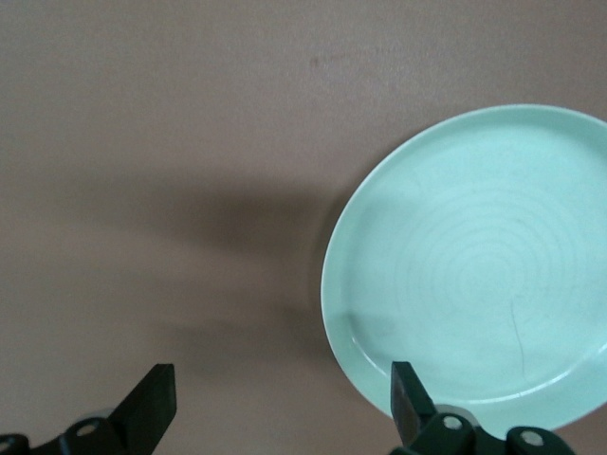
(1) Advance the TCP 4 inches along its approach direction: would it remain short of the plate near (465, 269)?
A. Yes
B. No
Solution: B. No
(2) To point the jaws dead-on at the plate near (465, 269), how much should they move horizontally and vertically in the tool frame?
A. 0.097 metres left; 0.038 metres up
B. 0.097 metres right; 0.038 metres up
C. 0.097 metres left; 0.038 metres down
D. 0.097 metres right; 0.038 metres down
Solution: B. 0.097 metres right; 0.038 metres up
